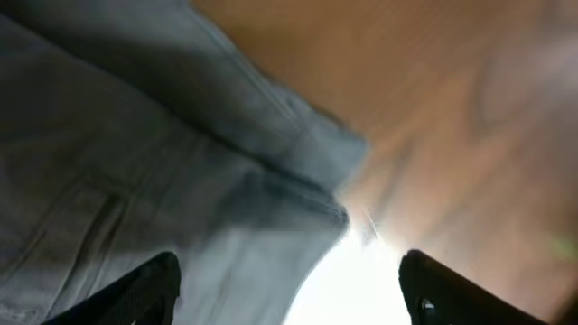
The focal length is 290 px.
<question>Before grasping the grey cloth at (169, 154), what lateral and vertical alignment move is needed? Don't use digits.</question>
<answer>seven centimetres to the left, zero centimetres up</answer>
